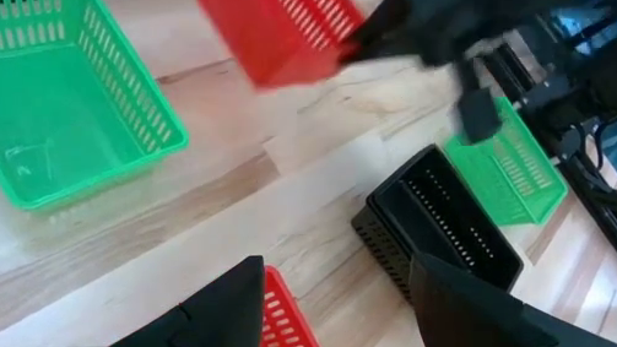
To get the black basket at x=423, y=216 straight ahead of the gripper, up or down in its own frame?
Down
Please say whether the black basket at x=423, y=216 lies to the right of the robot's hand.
Yes
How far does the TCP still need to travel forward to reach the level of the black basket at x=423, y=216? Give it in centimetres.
31.1 centimetres
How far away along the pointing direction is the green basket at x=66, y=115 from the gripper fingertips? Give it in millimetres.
209 millimetres
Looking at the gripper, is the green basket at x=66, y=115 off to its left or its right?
Left
